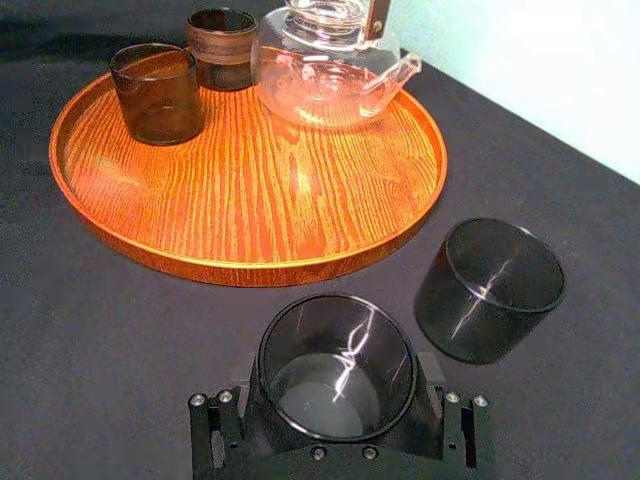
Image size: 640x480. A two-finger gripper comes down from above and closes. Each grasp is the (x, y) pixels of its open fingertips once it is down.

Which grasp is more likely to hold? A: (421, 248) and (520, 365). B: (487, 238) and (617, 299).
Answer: A

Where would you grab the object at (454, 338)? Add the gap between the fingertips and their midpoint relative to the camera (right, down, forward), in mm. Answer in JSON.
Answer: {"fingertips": [[420, 252], [555, 337]], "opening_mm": 86, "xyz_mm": [93, 27, 228]}

